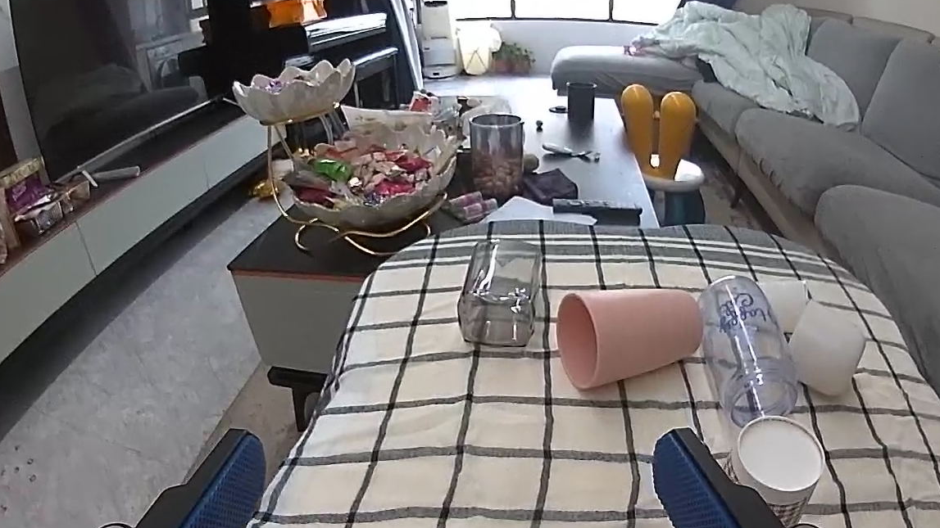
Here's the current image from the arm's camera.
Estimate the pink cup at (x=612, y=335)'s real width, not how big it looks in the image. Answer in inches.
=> 2.6
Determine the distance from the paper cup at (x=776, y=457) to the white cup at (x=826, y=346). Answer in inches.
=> 7.3
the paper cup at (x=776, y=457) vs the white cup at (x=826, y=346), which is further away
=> white cup
